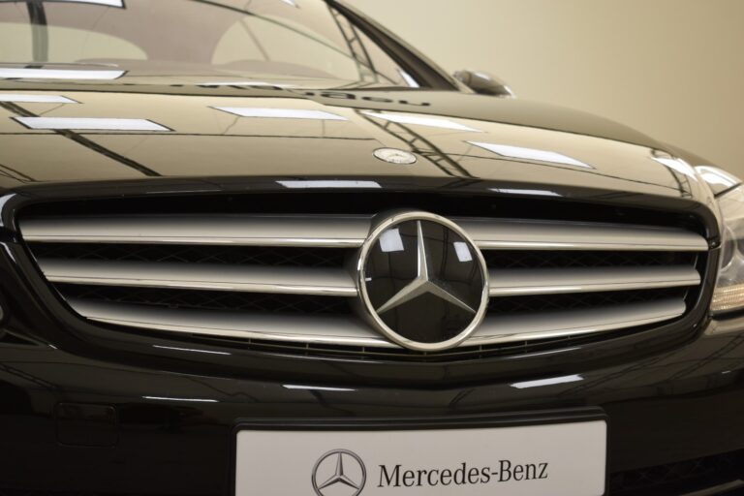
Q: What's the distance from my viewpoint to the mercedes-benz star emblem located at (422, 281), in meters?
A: 1.917 m
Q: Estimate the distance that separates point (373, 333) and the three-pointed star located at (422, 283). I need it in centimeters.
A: 9.3 cm
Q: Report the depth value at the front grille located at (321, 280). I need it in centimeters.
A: 193.4 cm
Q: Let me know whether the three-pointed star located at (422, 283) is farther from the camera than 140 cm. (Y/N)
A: Y
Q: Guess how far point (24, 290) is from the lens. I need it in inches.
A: 72.2 in
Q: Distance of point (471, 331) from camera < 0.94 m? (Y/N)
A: N
